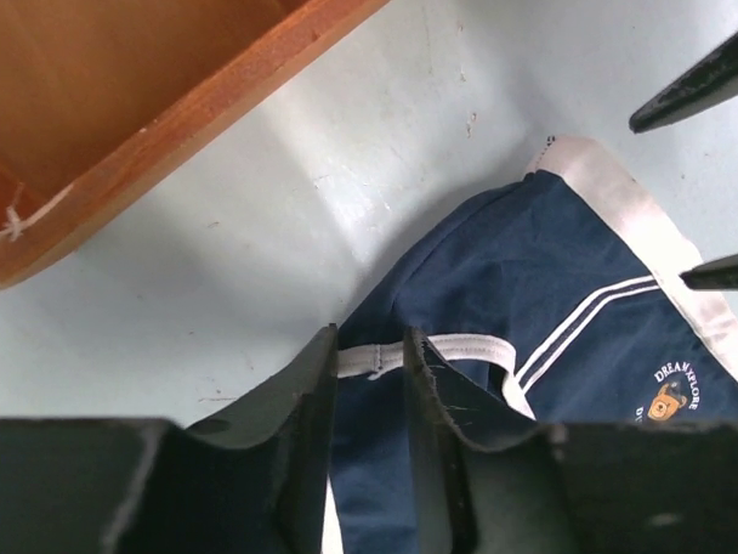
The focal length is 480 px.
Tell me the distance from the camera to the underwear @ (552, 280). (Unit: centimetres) 17.2 centimetres
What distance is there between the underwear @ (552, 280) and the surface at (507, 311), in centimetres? 2.1 centimetres
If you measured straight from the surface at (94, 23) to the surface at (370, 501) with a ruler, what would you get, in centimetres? 16.4 centimetres
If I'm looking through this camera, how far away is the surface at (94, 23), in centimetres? 11.8 centimetres
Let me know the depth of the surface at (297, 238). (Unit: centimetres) 14.8 centimetres
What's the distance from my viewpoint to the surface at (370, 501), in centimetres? 16.4 centimetres
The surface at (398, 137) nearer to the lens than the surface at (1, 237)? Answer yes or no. No
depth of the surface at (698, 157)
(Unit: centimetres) 19.1 centimetres
